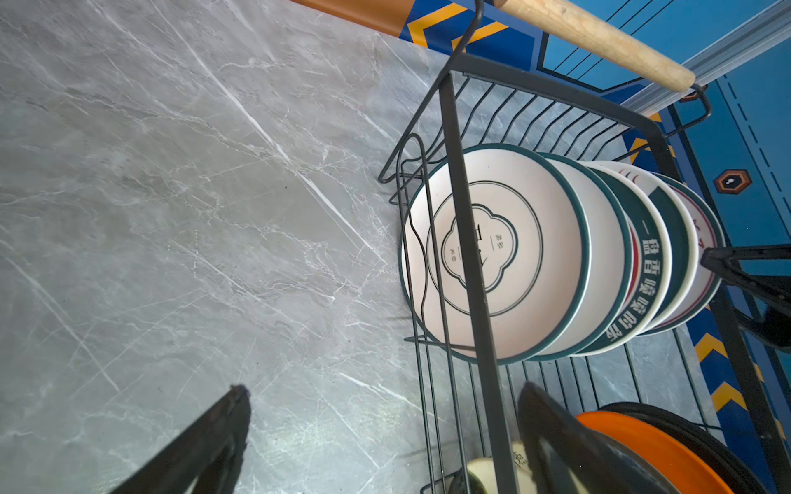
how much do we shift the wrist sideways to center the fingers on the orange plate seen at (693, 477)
Right: 9.3 in

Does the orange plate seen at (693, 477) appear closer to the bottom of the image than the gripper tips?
Yes

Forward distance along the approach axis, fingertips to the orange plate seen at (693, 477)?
Roughly 1.9 in

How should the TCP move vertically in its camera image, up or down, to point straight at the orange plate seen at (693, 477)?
Down

